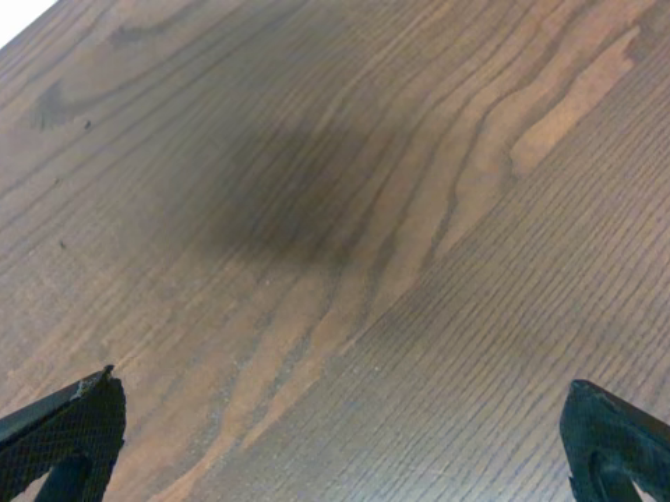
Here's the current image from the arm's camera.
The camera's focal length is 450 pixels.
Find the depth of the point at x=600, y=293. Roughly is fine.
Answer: 9 in
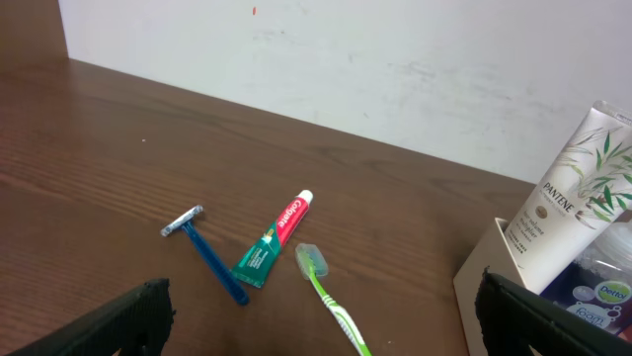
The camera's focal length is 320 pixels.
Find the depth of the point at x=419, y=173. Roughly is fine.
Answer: 22 in
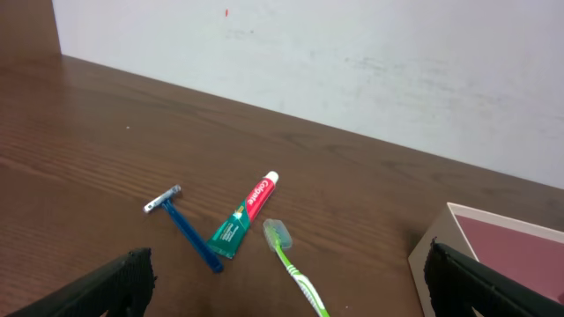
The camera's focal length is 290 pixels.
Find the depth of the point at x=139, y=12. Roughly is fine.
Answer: 22 in
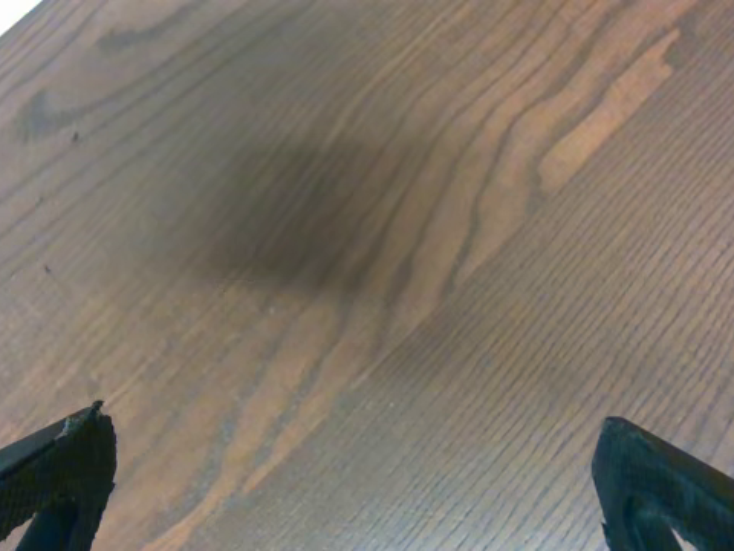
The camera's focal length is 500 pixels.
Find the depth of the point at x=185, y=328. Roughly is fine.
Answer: 11 in
